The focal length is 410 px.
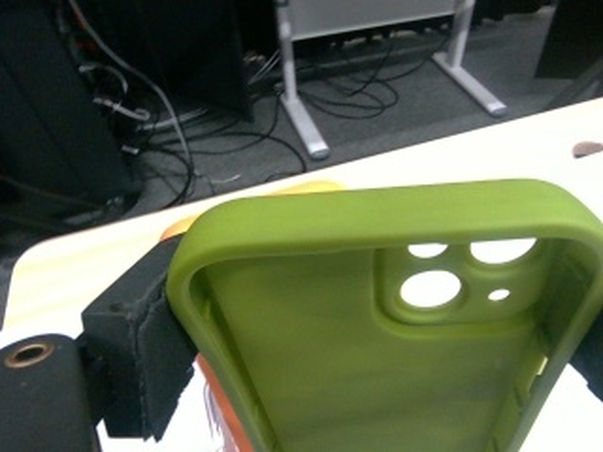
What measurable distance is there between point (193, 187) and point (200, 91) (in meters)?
0.33

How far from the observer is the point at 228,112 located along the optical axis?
1436 mm

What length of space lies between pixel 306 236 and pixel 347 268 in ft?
0.05

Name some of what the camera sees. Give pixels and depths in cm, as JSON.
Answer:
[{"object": "green phone case", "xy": [392, 319], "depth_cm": 8.5}]

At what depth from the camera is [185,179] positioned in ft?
4.56

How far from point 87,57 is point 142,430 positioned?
157.0cm

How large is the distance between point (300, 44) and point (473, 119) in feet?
2.76

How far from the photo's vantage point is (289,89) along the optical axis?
61.87 inches

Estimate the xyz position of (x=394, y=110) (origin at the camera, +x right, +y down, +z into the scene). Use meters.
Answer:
(0.363, -0.450, 1.562)

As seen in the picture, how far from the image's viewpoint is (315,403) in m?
0.10

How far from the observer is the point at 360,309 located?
3.21 inches

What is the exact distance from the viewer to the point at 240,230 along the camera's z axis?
0.07 meters

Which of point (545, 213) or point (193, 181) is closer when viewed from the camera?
point (545, 213)

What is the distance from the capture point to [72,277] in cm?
35.0

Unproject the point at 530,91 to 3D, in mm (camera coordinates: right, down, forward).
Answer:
(932, -550, 1580)

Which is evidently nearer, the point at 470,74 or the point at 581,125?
the point at 581,125

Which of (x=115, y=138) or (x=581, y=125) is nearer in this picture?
(x=581, y=125)

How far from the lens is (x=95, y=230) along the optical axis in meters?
0.38
